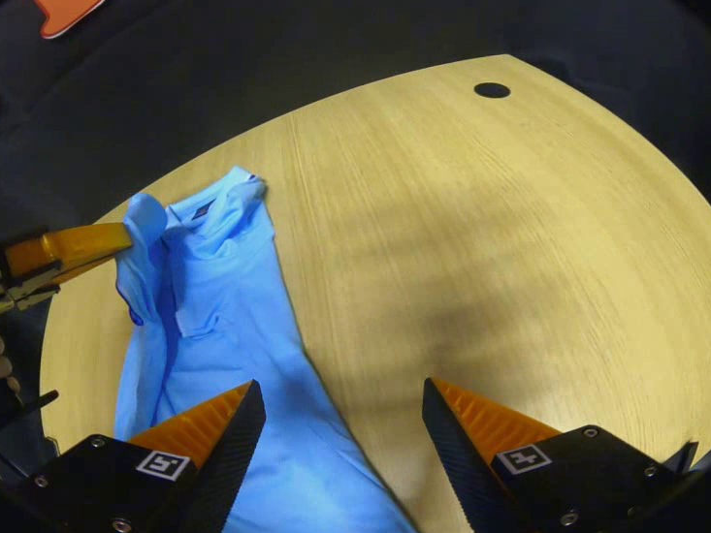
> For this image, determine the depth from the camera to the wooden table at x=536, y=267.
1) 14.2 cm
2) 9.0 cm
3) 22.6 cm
3)
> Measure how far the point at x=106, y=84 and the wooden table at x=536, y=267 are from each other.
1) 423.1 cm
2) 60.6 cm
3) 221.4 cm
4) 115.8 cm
2)
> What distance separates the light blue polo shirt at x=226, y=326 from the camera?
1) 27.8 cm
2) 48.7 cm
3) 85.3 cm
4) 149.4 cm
1)
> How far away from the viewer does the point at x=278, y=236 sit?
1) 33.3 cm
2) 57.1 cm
1)
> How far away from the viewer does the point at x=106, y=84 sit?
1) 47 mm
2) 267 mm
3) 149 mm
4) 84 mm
2)
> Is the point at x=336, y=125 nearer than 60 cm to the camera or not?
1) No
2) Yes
2)
